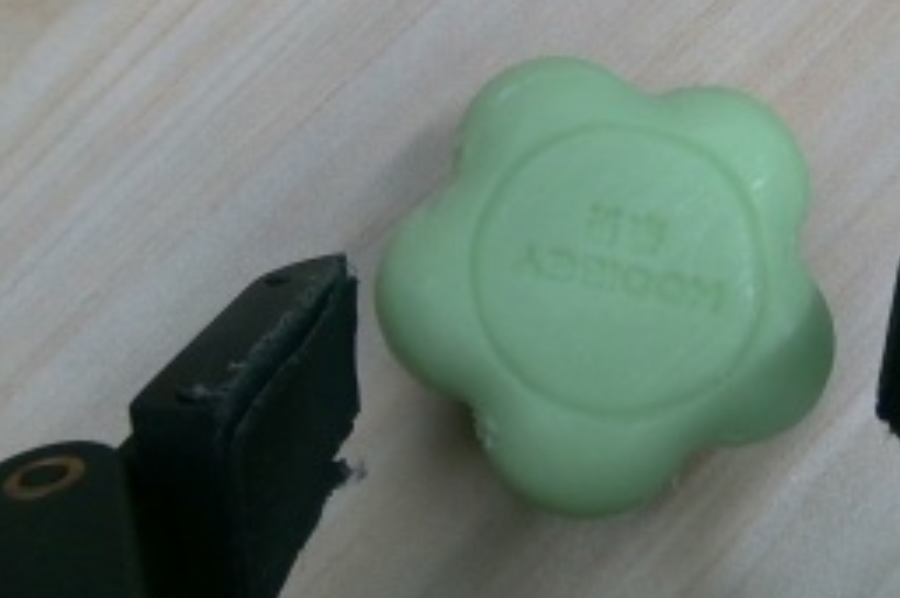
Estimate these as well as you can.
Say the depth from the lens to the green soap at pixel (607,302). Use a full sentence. The scene depth at the green soap at pixel (607,302) is 9.8 centimeters.
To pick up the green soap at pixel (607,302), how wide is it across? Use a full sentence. To grasp the green soap at pixel (607,302), the gripper must open about 6.0 centimeters.
